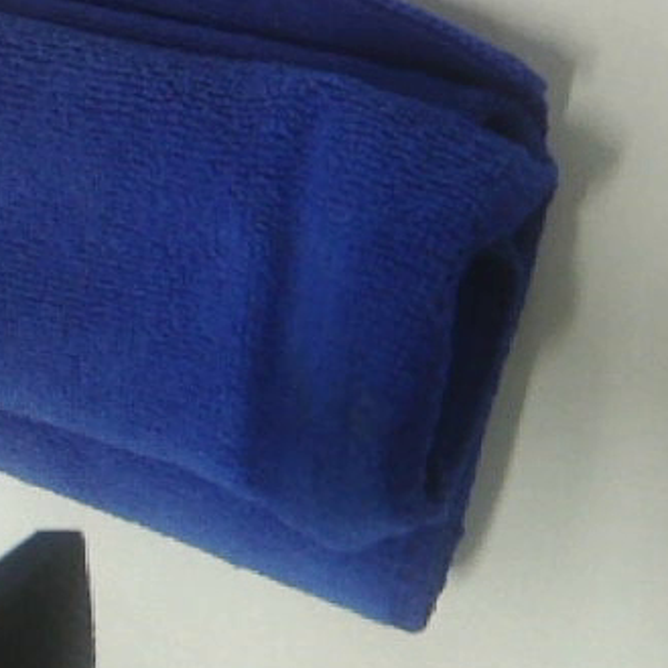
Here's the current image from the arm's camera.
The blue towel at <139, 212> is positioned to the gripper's left.
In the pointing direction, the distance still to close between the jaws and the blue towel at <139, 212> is 4.7 cm.
